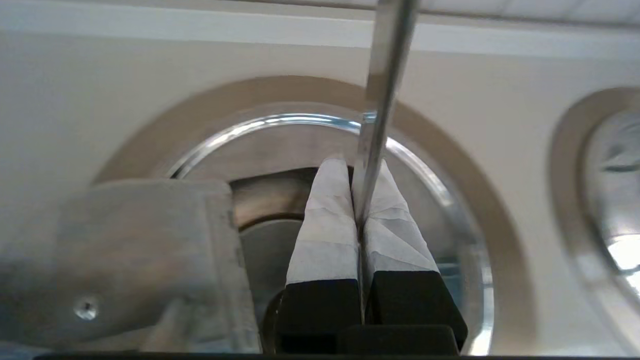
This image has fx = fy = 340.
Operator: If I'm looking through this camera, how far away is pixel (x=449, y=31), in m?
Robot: 0.345 m or so.
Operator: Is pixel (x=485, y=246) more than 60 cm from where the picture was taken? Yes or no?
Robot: No
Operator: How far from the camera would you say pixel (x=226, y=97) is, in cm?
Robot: Looks like 28.8 cm.
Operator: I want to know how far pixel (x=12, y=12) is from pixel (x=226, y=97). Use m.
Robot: About 0.179 m apart.
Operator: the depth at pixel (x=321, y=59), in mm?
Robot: I'd estimate 330 mm.
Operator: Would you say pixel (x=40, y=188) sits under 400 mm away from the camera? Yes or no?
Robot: Yes
